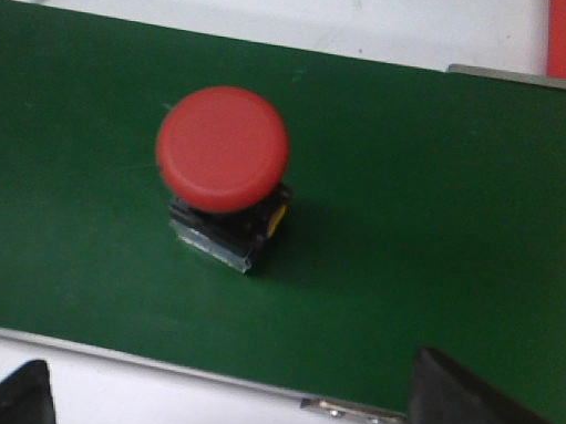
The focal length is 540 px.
gripper advance to level with the red button (inches): 2.3
lateral gap from the jaws to the red button (inches; count left as positive): 0.2
Wrist-cam up/down from the tool axis toward the red button: up
